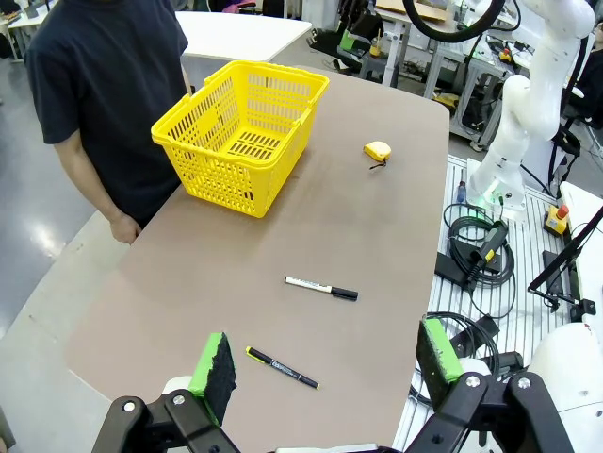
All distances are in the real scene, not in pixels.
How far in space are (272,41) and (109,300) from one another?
1261 millimetres

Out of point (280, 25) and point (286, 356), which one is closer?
point (286, 356)

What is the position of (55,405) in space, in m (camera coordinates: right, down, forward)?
(-1.127, 0.807, 1.123)

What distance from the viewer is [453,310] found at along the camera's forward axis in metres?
0.765

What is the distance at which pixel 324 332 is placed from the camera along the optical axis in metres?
0.570

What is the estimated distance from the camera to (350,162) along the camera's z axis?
2.755 ft

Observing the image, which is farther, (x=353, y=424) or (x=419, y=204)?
(x=419, y=204)

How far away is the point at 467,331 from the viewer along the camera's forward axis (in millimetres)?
708

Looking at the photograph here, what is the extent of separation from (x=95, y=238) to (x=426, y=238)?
1.778 m

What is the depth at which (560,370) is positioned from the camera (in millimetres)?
323

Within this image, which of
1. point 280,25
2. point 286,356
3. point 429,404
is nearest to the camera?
point 286,356

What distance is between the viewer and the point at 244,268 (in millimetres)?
640

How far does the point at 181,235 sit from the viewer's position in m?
0.675

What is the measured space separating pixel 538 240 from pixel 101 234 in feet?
6.879

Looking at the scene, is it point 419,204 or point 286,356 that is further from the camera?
point 419,204

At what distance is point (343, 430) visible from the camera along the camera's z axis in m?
0.468

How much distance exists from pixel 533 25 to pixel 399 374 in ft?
8.935

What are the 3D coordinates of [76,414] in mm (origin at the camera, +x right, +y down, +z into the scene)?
(-991, 819, 1119)

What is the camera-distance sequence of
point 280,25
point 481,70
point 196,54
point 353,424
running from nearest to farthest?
point 353,424, point 196,54, point 280,25, point 481,70

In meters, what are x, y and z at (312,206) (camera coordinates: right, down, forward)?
(0.027, -0.051, 0.745)

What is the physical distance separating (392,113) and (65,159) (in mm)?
932

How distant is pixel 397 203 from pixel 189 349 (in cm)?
54.1

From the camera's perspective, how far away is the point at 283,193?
2.496ft
